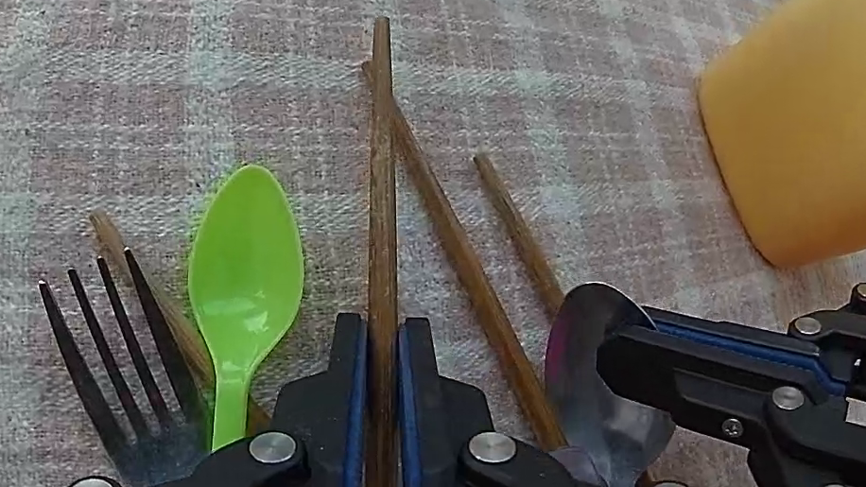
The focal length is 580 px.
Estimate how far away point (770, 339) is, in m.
0.11
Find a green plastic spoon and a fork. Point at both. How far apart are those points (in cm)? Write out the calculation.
Green plastic spoon: at (246, 252), depth ≈ 11.9 cm
Fork: at (163, 444), depth ≈ 10.6 cm
Offset in the image plane ≈ 4.3 cm
Depth offset = 11.9 − 10.6 = 1.3 cm
Straight-line distance = √(offset in the image plane² + depth offset²) = √(4.3² + 1.3²) = 4.5 cm
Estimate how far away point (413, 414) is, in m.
0.09
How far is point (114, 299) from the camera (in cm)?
11.3
